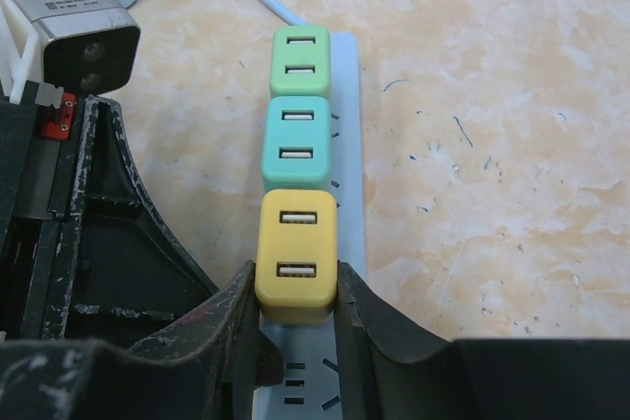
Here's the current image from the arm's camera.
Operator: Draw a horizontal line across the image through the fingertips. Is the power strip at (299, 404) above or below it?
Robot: below
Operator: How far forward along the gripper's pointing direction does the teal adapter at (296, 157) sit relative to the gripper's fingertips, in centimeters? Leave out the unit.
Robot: 2.8
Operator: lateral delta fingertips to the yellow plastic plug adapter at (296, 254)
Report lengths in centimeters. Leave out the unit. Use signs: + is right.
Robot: -0.1
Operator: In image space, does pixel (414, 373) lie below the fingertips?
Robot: yes
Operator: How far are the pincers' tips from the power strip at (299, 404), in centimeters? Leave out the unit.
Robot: 5.2
